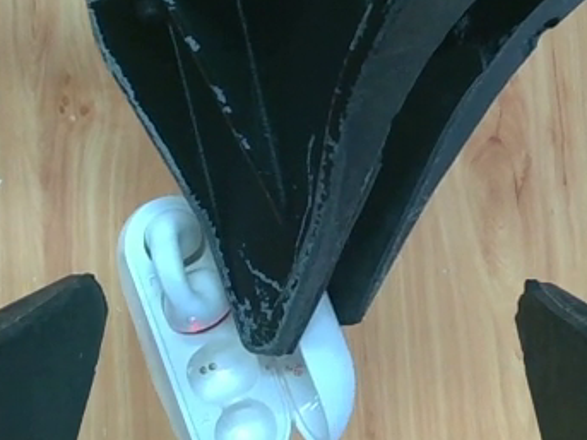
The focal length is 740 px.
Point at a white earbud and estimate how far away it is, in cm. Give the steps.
Position in the image: (194, 290)
Opposite edges: (164, 212), (203, 329)
Apparent size = √((203 − 164)² + (329 − 212)²) = 123 px
Real size ≈ 2.7 cm
Distance from the camera = focal length × real size ÷ apparent size = 740 × 2.7 ÷ 123 = 16.2 cm
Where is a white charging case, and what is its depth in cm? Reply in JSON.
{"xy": [238, 394], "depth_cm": 16.4}
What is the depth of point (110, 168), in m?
0.401
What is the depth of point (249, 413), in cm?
16.5
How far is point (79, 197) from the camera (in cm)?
39.2
